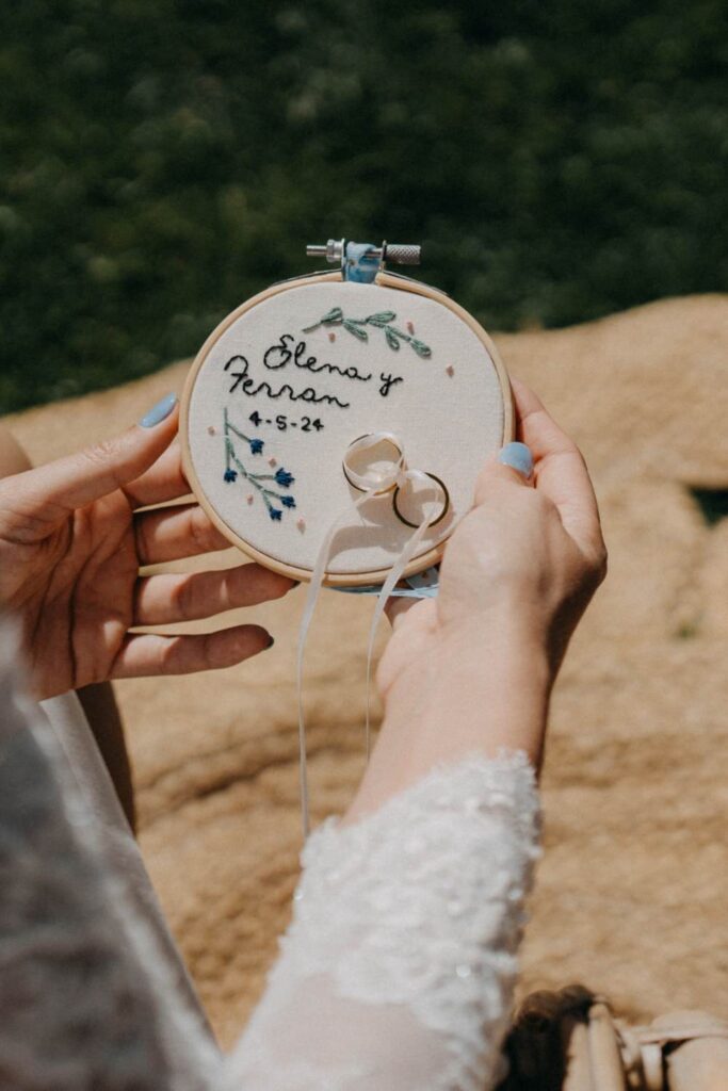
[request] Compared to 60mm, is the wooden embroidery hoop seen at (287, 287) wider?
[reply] yep
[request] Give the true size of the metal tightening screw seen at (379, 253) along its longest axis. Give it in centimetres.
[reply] 3.9cm
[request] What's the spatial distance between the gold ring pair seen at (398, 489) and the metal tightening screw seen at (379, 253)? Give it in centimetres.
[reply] 8.2cm
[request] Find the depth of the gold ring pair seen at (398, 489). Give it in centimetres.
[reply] 52.8cm
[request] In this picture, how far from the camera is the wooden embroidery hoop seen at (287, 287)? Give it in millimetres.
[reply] 545mm
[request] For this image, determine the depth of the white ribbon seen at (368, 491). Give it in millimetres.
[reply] 525mm
